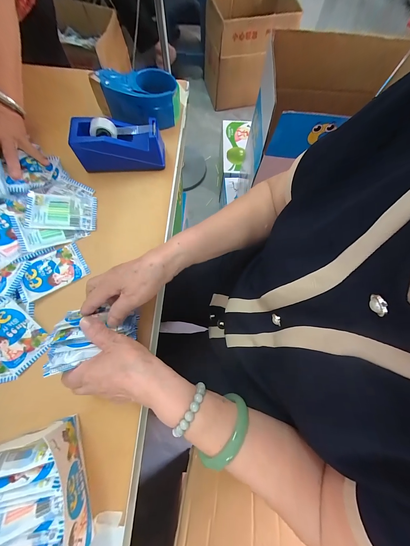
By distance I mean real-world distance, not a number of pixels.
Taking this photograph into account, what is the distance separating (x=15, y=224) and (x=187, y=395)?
1.226 ft

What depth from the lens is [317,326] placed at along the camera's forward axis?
0.213 metres

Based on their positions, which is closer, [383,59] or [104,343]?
[104,343]

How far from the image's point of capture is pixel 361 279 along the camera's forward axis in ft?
0.590

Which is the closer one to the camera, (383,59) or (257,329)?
(257,329)

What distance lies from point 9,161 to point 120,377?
0.417 metres

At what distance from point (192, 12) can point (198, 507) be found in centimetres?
206.9

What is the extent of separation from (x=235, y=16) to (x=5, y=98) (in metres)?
1.057

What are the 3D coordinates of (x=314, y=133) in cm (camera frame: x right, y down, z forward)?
(21.7, -27.6, 43.2)

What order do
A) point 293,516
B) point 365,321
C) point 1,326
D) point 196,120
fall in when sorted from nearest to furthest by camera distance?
point 365,321 → point 293,516 → point 1,326 → point 196,120

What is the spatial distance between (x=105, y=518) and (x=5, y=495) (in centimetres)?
12.0

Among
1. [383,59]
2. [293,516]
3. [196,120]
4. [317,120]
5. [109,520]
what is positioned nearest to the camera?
[293,516]

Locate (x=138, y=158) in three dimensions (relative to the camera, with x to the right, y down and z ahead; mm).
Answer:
(-120, -208, 395)

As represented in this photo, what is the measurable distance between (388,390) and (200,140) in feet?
4.310

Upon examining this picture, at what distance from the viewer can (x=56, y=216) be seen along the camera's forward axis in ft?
1.211

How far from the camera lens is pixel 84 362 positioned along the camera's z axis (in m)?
0.260

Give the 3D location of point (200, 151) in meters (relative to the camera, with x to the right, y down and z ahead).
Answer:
(-0.026, -0.651, 1.167)

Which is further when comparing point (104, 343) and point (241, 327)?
point (241, 327)

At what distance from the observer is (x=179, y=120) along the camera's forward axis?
1.587ft

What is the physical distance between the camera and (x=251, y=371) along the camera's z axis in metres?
0.291

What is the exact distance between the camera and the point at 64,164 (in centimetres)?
61.4

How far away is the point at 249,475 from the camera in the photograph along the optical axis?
0.221 metres

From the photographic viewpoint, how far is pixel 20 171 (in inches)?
14.77
